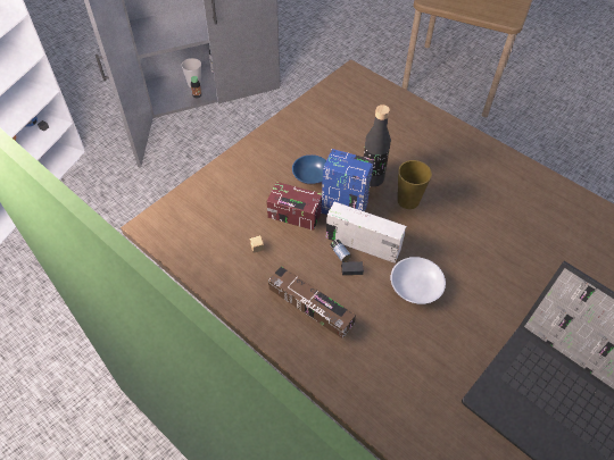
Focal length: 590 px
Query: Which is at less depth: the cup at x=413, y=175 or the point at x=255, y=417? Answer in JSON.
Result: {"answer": "point at x=255, y=417"}
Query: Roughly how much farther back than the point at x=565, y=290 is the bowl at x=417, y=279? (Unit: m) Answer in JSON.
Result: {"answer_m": 0.19}
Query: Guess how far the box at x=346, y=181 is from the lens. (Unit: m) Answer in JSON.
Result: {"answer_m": 1.31}
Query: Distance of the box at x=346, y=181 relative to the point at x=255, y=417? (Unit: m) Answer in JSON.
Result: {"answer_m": 0.71}
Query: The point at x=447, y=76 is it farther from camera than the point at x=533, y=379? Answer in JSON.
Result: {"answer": true}
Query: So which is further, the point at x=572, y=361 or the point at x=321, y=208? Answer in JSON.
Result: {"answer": "point at x=321, y=208"}
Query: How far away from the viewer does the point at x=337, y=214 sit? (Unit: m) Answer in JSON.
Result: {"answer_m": 1.31}
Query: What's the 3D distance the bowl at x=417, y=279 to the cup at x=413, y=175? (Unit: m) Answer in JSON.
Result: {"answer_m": 0.27}
